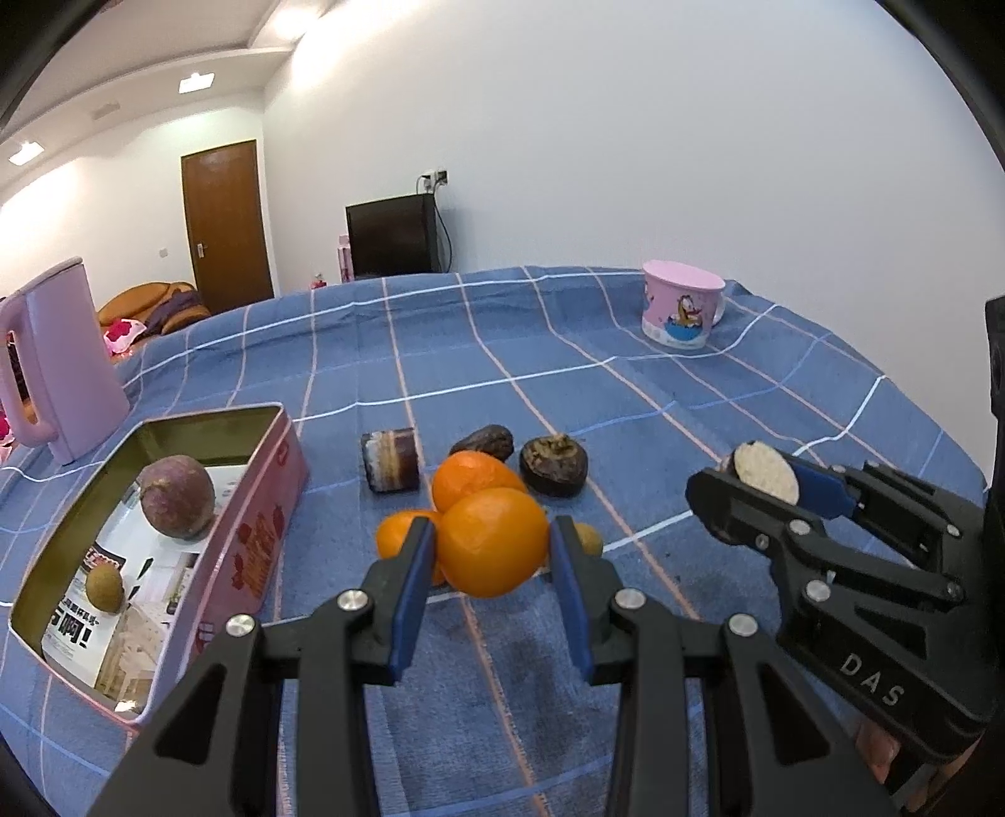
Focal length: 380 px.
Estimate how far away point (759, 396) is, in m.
0.300
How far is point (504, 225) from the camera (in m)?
1.355
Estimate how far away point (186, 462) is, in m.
0.167
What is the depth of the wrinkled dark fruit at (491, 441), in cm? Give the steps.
Real span ≈ 2.9 cm
Edge pixels: (461, 438), (514, 445)
Apparent span = sqrt((514 - 461)^2 + (445 - 438)^2) = 53 px
Depth = focal length * real span / apparent span = 380 * 2.9 / 53 = 20.8 cm
